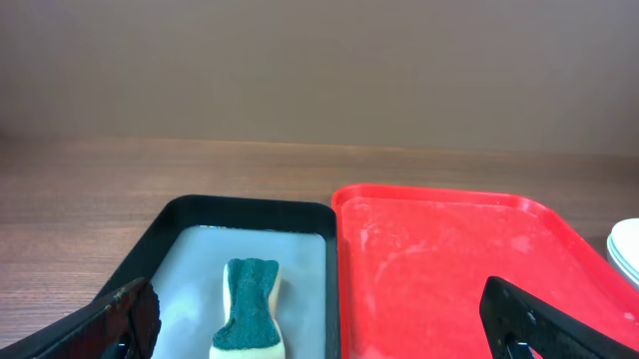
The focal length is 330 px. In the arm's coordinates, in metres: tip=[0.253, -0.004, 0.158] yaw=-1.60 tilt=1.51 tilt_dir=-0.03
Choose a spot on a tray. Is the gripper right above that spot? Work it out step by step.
Tray: at (429, 238)
Going straight down, the gripper lands: below the image
Gap right in the image ≈ 0.142 m
Gap up in the image ≈ 0.234 m
Image right, in the arm's axes = (cos(yaw), sin(yaw)) = (cos(-1.60), sin(-1.60)) = (-0.029, -1.000)
Image up, in the arm's axes = (-sin(yaw), cos(yaw)) = (1.000, -0.029)
Move = gap right · image right + gap up · image up = 0.142 · (-0.029, -1.000) + 0.234 · (1.000, -0.029) = (0.230, -0.149) m
New position = tip + move = (0.253, -0.004) + (0.230, -0.149) = (0.483, -0.153) m
Length of the move = √(0.230² + (-0.149)²) = 0.274 m
Lined up (within 0.02 m)? 0.274 ≥ 0.02, so no
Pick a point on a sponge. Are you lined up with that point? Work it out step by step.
Sponge: at (247, 339)
Going straight down, the gripper lands: below the image
Gap right in the image ≈ -0.041 m
Gap up in the image ≈ 0.078 m
Image right, in the arm's axes = (cos(yaw), sin(yaw)) = (cos(-1.60), sin(-1.60)) = (-0.029, -1.000)
Image up, in the arm's axes = (-sin(yaw), cos(yaw)) = (1.000, -0.029)
Move = gap right · image right + gap up · image up = -0.041 · (-0.029, -1.000) + 0.078 · (1.000, -0.029) = (0.079, 0.039) m
New position = tip + move = (0.253, -0.004) + (0.079, 0.039) = (0.332, 0.035) m
Length of the move = √(0.079² + 0.039²) = 0.088 m
Lined up (within 0.02 m)? 0.088 ≥ 0.02, so no
